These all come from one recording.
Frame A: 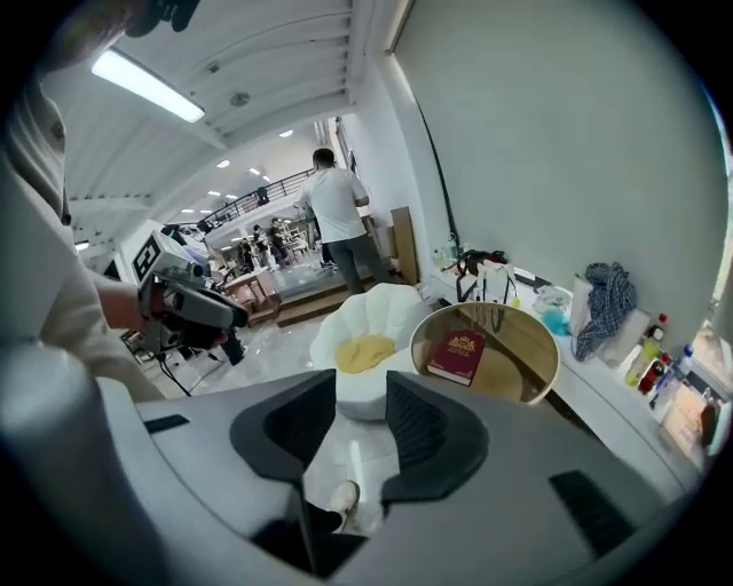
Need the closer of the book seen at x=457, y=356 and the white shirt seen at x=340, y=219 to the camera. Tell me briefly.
Closer: the book
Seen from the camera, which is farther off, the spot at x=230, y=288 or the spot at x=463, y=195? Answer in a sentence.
The spot at x=230, y=288, it's more distant.
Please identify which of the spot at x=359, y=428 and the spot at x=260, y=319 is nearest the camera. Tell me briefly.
The spot at x=359, y=428, it seems.
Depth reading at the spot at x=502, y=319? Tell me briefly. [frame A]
84.1 centimeters, roughly.
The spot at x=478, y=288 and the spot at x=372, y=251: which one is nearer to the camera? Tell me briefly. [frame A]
Should be the spot at x=478, y=288.
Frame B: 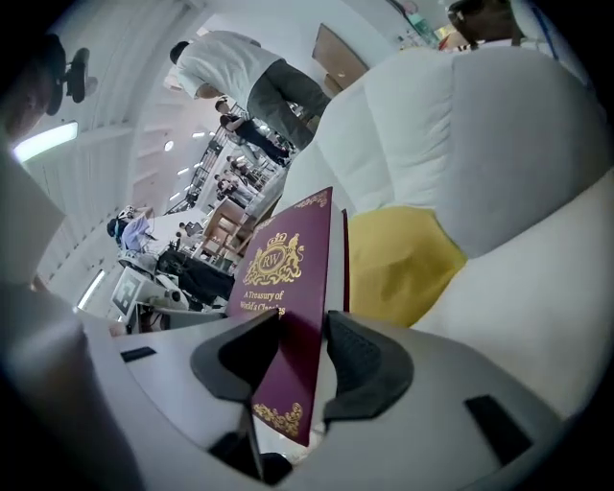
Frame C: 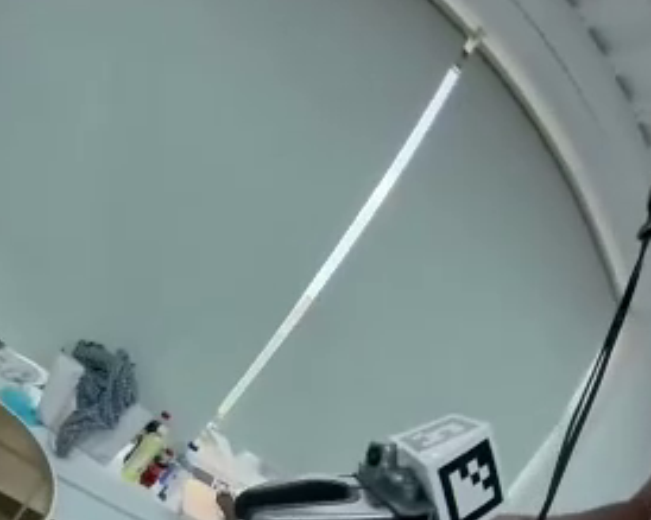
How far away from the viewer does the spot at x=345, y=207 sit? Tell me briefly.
Looks like 138.5 centimeters.
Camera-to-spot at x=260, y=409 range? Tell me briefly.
121.7 centimeters.
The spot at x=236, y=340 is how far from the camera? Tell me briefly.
Approximately 118.6 centimeters.
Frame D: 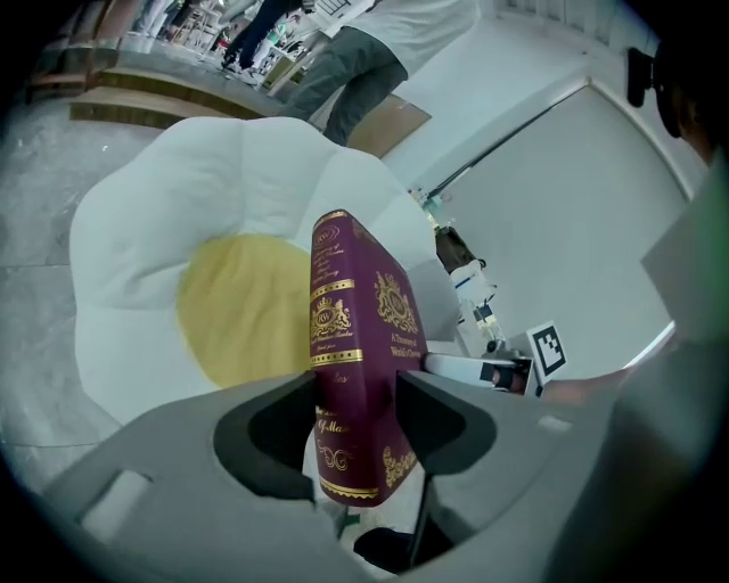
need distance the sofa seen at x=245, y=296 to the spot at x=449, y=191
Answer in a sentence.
I'd say 139.2 centimeters.
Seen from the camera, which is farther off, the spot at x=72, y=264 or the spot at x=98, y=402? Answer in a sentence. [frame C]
The farther one is the spot at x=72, y=264.
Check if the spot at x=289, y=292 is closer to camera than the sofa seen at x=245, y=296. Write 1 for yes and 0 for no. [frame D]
0
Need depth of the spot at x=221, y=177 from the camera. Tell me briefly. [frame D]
Maybe 23.5 centimeters.
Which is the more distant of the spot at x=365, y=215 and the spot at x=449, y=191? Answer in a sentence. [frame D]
It's the spot at x=449, y=191.
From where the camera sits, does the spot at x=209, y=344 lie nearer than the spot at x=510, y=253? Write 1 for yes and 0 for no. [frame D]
1
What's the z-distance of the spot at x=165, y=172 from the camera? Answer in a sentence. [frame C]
The camera is 111.6 centimeters from the spot at x=165, y=172.
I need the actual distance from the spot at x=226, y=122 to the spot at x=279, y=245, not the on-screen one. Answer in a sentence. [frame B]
I get 265.7 centimeters.
